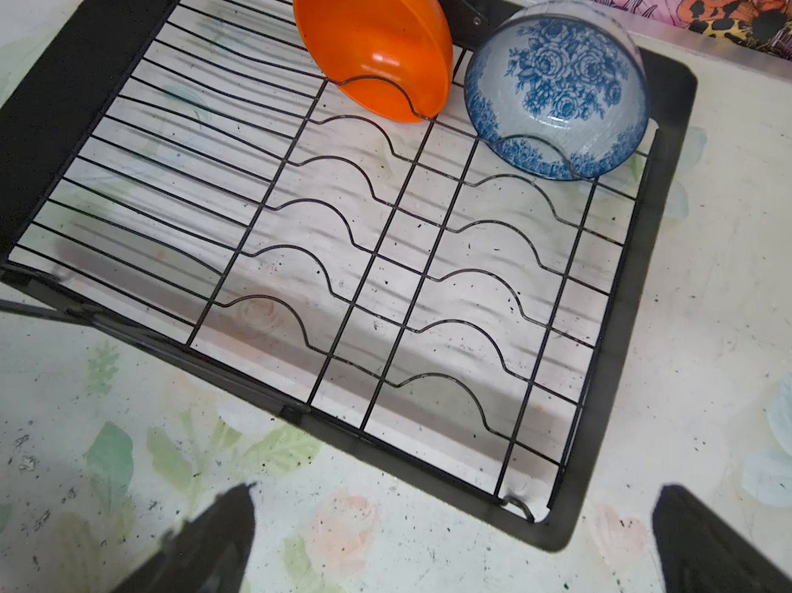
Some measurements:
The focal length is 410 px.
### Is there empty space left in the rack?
Yes, most of it is empty.

### Please report the left/right offset of the orange bowl at 373,34 from the gripper.
54 mm to the left.

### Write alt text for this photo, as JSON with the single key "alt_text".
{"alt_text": "A black wire dish rack holding an orange bowl and a blue and white floral bowl, on a pale surface with a faded flower pattern."}

### how much left or right till im lined up with the black dish rack at 42,130
281 mm to the left.

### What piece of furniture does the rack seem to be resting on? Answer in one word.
Table

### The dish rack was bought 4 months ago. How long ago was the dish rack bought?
4 months ago

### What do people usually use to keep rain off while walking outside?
An umbrella

